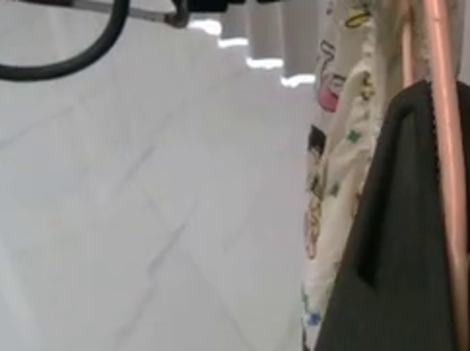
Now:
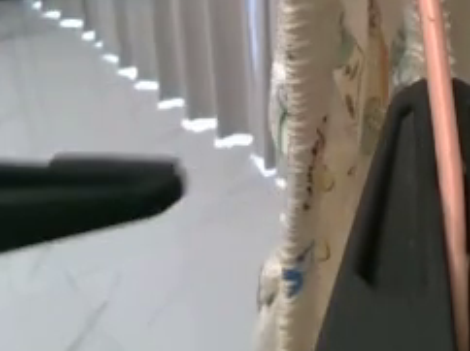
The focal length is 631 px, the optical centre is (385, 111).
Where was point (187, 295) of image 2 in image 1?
[259, 224]
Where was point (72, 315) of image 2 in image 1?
[153, 237]
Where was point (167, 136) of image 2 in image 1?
[233, 76]
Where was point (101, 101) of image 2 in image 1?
[176, 36]
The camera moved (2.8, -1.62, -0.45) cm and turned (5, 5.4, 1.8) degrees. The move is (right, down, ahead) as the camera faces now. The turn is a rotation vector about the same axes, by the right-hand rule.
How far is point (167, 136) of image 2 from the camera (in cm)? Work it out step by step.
Same point in image 1: (233, 76)
Lens distortion: small
Without the rotation = (233, 76) rotated by (-5, -5.4, -1.8) degrees = (168, 137)
Parallax in x = 168 - 167 = 1 px, too small to triangulate
Depth by eye ≈ 216.3 cm
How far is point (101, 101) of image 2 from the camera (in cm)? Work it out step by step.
Same point in image 1: (176, 36)
Lens distortion: small
Without the rotation = (176, 36) rotated by (-5, -5.4, -1.8) degrees = (108, 97)
Parallax in x = 108 - 101 = 7 px, too small to triangulate
Depth by eye ≈ 237.3 cm
